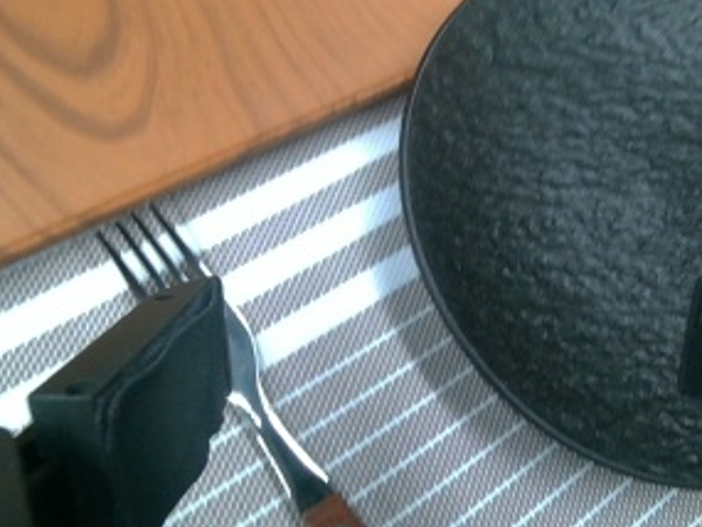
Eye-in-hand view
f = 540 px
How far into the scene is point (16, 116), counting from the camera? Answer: 18.9 cm.
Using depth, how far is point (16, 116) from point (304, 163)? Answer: 9.5 cm.
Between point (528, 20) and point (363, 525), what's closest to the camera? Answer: Point (363, 525).
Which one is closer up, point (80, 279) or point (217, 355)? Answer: Point (217, 355).
